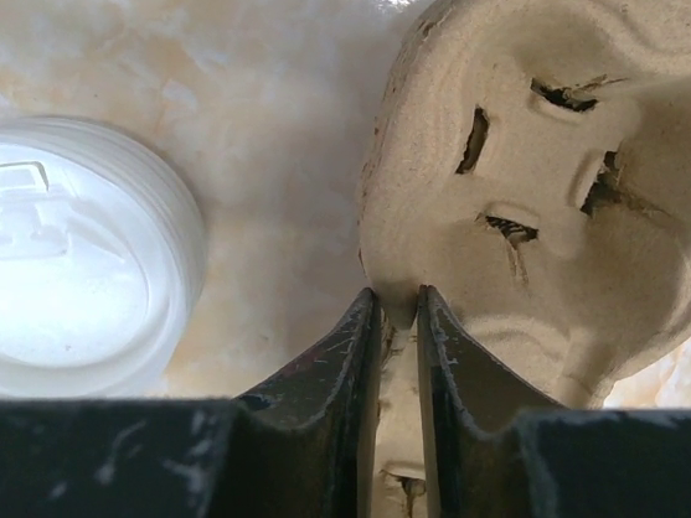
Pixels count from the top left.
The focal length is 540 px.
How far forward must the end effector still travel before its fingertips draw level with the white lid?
20 millimetres
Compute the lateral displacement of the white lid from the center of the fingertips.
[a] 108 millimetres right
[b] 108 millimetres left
b
